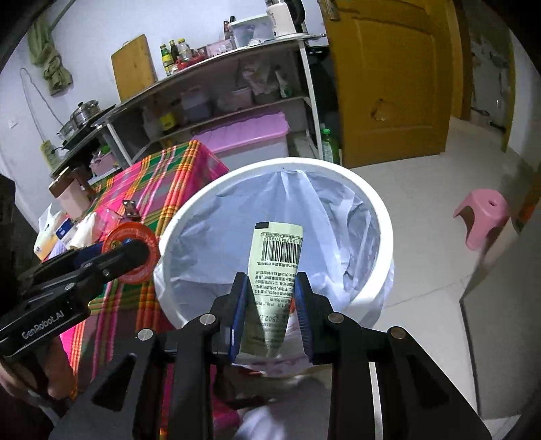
Operator: What's the distance between point [384, 190] and point [171, 113], in cm?
Robot: 128.6 centimetres.
Operator: Assess if point [171, 113] is at a larger distance from the camera than point [190, 189].
Robot: Yes.
Operator: What's the z-distance of point [319, 93] from the camera, in cm?
Robot: 92.7 centimetres.
